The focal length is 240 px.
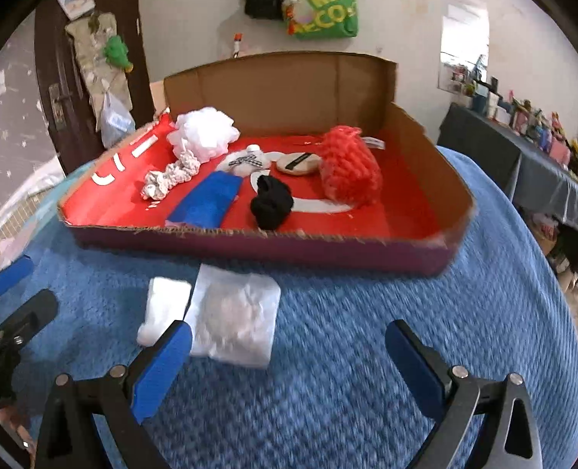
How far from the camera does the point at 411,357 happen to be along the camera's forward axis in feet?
0.25

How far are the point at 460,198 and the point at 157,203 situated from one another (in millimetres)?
277

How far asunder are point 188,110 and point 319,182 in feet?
0.87

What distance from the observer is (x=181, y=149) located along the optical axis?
0.870ft

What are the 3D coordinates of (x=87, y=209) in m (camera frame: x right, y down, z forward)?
(-0.229, -0.035, 0.195)

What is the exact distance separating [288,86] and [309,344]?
1.064 feet

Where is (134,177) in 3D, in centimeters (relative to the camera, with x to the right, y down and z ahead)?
(-20.0, -7.9, 25.3)

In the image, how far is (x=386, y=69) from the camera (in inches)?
9.59

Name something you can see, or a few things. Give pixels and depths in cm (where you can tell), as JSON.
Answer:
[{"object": "white plastic bag", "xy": [235, 316], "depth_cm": 13.0}, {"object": "blue blanket", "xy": [345, 390], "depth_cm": 10.0}, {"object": "cardboard tray", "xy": [248, 245], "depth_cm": 14.0}, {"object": "white mesh puff", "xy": [207, 136]}, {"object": "red mesh puff", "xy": [348, 170]}, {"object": "white scrunchie", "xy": [170, 178], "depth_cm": 24.1}]

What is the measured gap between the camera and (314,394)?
100 millimetres

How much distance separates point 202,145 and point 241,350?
0.24m

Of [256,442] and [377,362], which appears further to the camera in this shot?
[377,362]

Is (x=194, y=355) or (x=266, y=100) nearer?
(x=194, y=355)

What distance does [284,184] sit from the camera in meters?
0.19

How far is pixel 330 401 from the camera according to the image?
0.316 feet

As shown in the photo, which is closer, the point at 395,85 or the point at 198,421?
the point at 198,421

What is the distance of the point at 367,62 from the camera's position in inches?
9.70

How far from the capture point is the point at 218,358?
0.12 m
